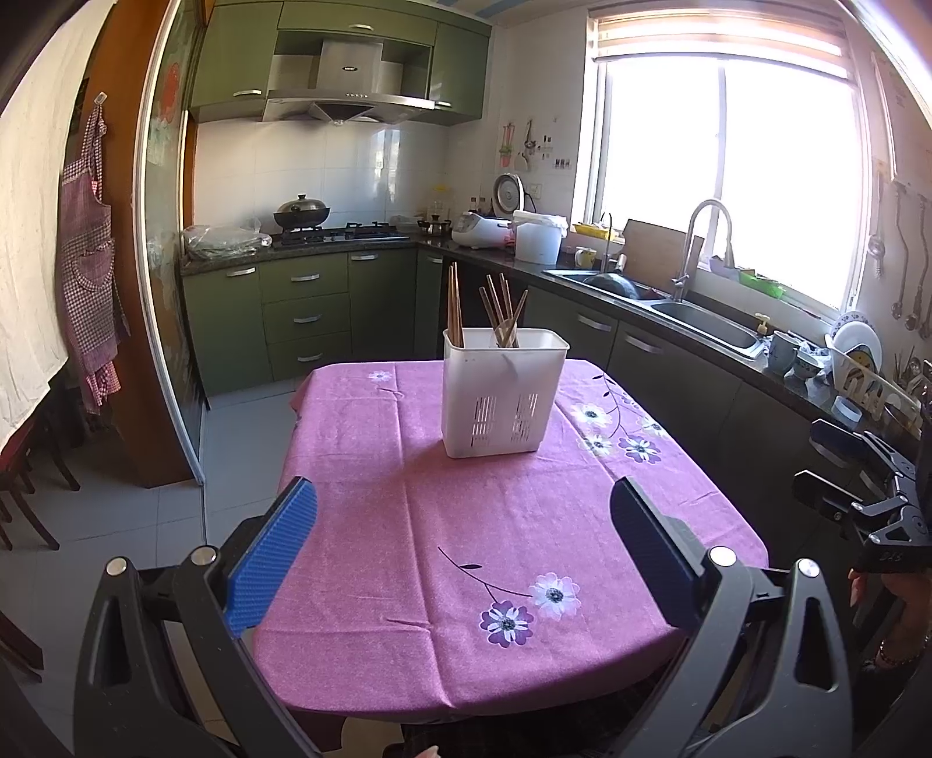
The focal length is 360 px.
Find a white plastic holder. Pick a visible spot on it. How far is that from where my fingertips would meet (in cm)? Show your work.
Where the fingertips would meet: pixel (462, 475), depth ≈ 13.1 cm
White plastic holder: pixel (500, 393), depth ≈ 42.0 cm
Forward = object depth - fingertip depth = 42.0 - 13.1 = 28.9 cm
Right of the fingertips ≈ 4.4 cm
Down from the fingertips ≈ -2.2 cm
Distance = √(forward² + right² + down²) = √(28.9² + 4.4² + (-2.2)²) = 29.3 cm
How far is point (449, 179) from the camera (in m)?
2.241
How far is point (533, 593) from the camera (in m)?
0.293
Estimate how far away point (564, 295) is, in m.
1.125
